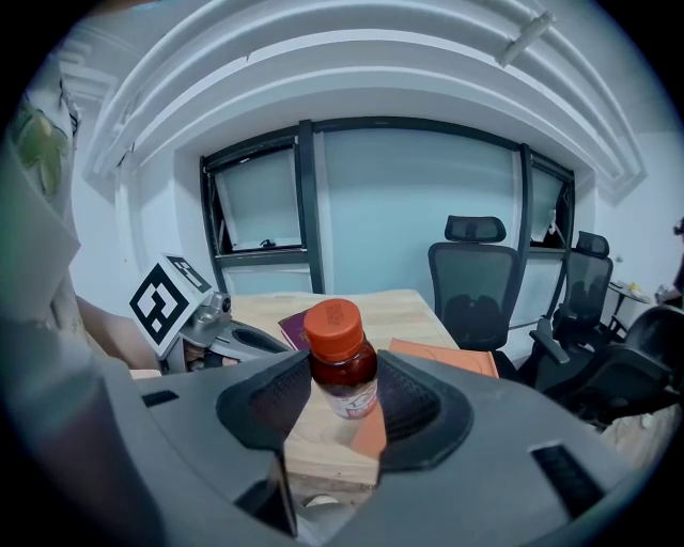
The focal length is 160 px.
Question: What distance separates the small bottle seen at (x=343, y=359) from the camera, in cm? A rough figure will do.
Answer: Approx. 9 cm.

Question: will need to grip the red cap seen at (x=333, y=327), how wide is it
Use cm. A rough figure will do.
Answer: Approx. 3 cm.

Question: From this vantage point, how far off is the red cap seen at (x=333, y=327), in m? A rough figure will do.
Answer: Approx. 0.09 m.

